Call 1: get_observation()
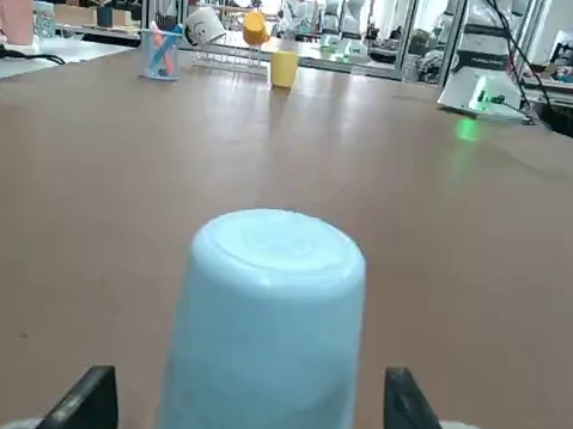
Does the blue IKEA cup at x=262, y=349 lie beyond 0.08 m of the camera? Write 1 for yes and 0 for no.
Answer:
1
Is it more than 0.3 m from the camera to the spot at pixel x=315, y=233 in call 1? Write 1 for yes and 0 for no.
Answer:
0
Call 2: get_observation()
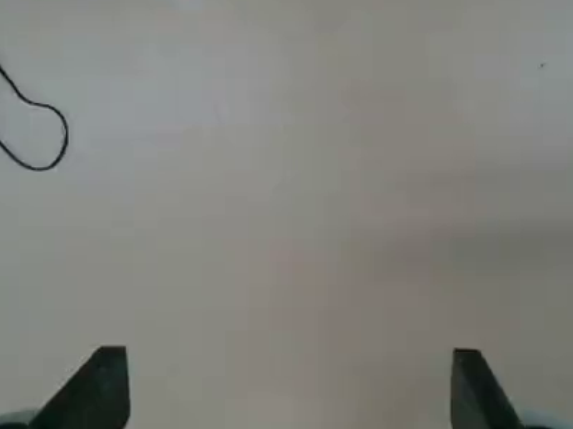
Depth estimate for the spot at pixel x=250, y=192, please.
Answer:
~0.650 m
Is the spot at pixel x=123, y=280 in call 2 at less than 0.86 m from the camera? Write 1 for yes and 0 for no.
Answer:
1
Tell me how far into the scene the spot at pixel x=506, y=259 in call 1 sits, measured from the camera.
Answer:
~0.372 m
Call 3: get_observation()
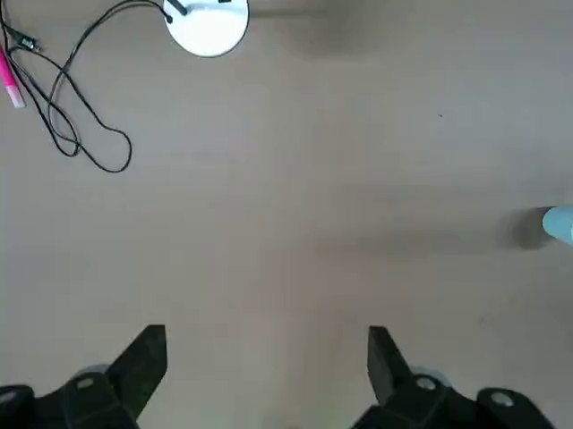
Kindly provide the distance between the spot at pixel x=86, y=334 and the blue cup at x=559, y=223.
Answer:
~0.898 m
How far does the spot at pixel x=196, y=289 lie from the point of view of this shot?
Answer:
~0.663 m
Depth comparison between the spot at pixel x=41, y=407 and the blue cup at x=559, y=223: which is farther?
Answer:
The blue cup at x=559, y=223
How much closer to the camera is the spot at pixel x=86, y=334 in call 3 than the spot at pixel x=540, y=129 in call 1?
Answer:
0.431 m
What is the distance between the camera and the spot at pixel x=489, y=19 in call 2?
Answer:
~0.600 m
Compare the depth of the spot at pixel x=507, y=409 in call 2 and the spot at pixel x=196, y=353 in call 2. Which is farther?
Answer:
The spot at pixel x=196, y=353 in call 2
